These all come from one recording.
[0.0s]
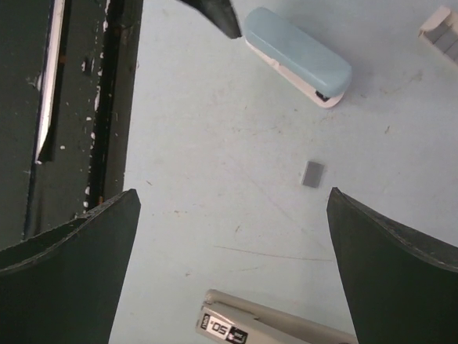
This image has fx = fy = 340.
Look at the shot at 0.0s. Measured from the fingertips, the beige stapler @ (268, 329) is 0.172 metres away.
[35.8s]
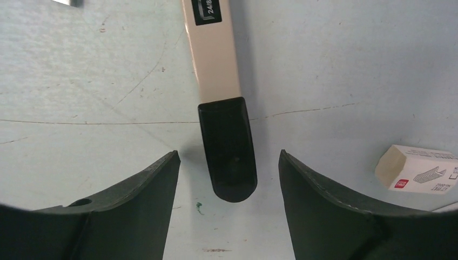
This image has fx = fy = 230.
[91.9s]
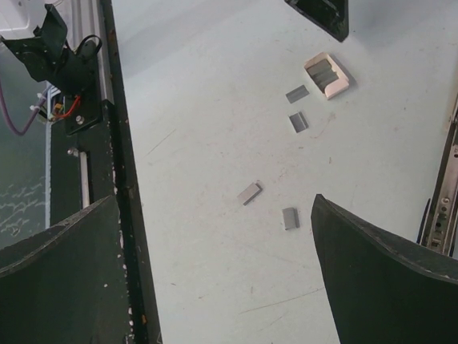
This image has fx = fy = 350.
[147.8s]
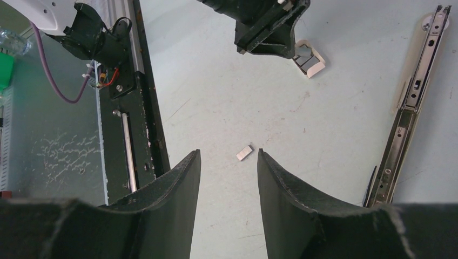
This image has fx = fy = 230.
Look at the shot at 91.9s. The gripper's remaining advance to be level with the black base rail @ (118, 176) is 0.225 metres.
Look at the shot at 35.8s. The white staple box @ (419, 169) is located 0.137 metres from the end effector's fingertips.
